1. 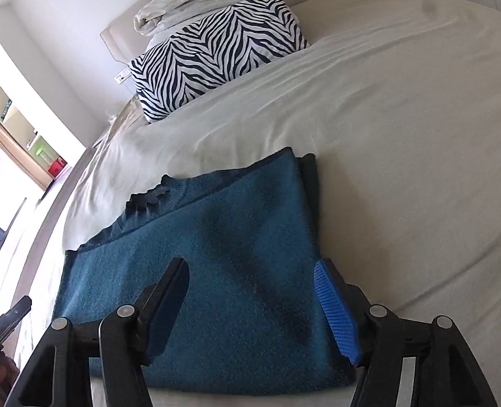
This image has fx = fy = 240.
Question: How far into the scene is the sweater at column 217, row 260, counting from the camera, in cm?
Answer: 23.9

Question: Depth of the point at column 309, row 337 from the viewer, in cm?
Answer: 15.1

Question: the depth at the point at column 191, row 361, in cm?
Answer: 18.0

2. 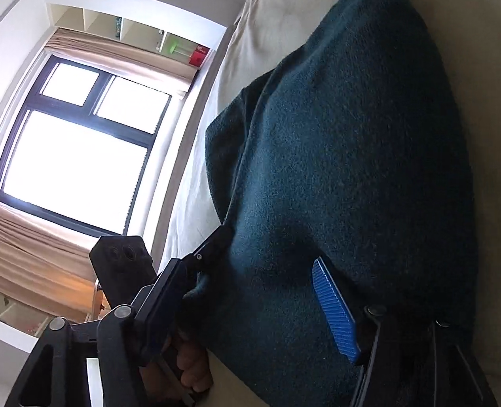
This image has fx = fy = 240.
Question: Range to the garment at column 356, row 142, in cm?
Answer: 9.5

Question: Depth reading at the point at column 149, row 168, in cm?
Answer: 205.9

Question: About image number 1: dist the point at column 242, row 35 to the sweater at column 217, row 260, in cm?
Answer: 62.6

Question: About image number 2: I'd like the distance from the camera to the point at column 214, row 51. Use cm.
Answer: 152.1

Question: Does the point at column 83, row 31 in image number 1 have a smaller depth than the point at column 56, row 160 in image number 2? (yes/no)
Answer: yes

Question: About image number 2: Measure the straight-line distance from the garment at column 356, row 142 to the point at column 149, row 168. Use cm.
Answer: 219.5

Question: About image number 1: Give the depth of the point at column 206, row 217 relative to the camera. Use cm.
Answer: 28.6

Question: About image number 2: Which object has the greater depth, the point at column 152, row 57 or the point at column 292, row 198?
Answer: point at column 152, row 57

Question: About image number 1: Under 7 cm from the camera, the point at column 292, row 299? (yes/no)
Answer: no

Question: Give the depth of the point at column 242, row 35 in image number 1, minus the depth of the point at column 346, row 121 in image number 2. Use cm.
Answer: 47.3

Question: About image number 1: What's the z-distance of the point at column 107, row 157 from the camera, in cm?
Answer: 75.2

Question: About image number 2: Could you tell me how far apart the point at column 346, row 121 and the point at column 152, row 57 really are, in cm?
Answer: 237.4

